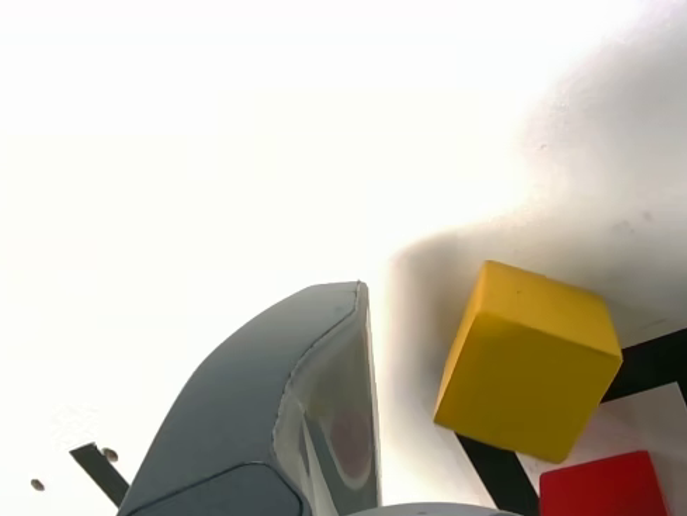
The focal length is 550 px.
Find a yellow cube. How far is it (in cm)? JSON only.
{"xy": [528, 357], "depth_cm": 14.8}
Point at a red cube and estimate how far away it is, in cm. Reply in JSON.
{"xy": [606, 495], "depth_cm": 18.9}
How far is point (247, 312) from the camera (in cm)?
21.2
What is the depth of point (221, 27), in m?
0.166
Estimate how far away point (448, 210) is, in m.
0.174
